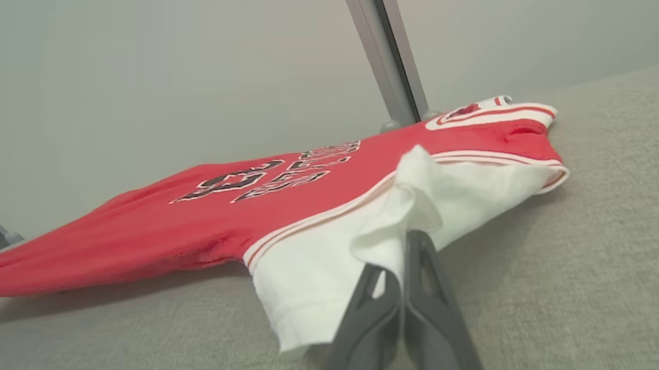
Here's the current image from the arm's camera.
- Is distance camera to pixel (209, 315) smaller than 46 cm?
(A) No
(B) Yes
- B
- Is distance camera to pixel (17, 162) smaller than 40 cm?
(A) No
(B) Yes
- A
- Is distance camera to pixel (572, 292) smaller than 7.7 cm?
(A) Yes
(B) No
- B
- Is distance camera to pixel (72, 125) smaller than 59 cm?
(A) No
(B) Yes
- A
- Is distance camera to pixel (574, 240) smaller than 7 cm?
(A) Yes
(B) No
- B
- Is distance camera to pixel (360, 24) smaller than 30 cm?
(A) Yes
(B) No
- B
